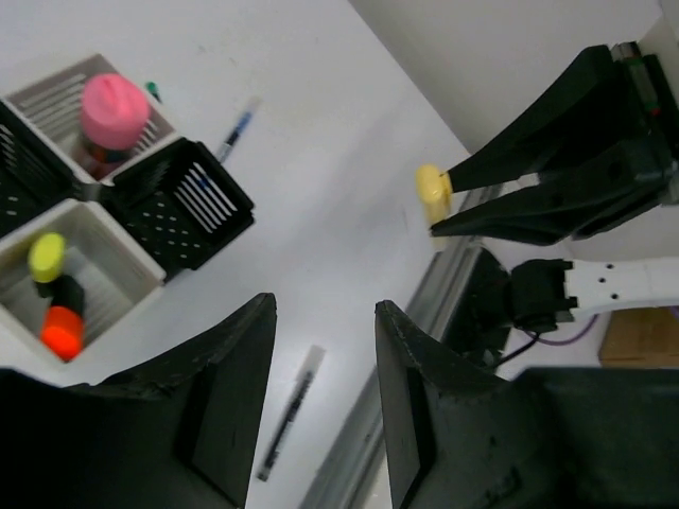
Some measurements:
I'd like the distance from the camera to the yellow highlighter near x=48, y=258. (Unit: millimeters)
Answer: 251
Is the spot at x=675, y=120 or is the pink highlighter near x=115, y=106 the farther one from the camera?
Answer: pink highlighter near x=115, y=106
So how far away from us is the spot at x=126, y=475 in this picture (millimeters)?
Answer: 55
